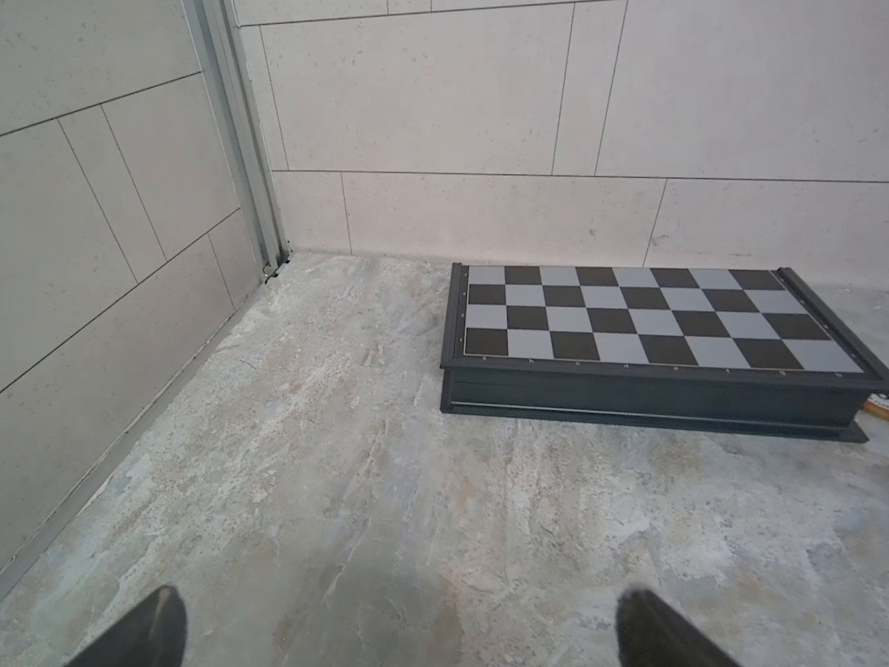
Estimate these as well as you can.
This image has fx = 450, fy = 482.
[INFO] axial distance tip to the folded chessboard case seen at <646, 342>: 0.192 m
[INFO] left or right from the fingertips to the folded chessboard case seen at <646, 342>: right
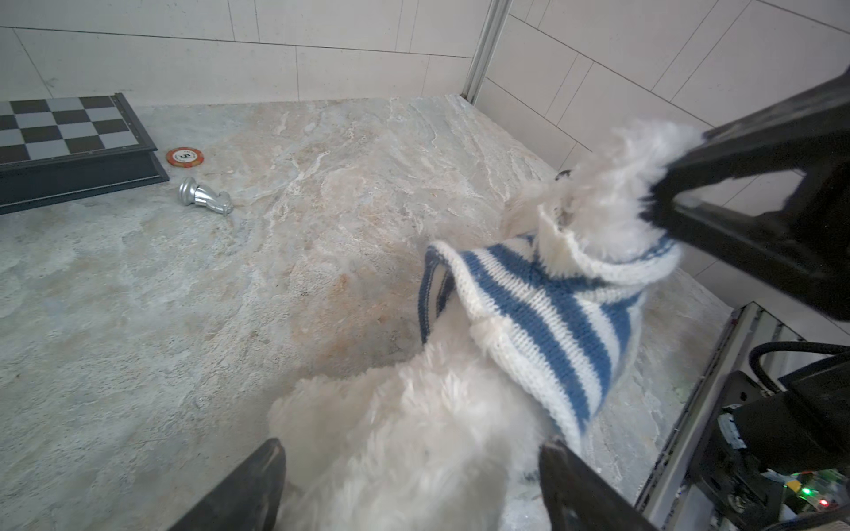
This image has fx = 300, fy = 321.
[INFO] axial distance tip to the blue-and-white striped knitted sweater seen at <542, 299>: 0.032 m
[INFO] left or right from the fingertips to the blue-and-white striped knitted sweater seen at <542, 299>: right
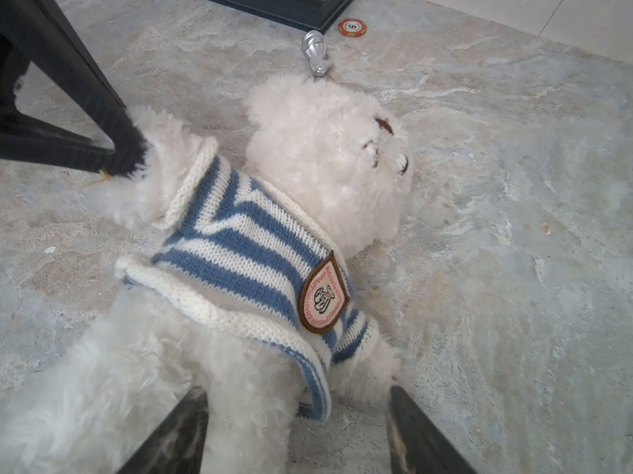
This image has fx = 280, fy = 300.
[INFO] axial distance tip to the blue-and-white striped knitted sweater seen at <242, 241>: 0.056 m
[INFO] left or right from the fingertips to the blue-and-white striped knitted sweater seen at <242, 241>: left
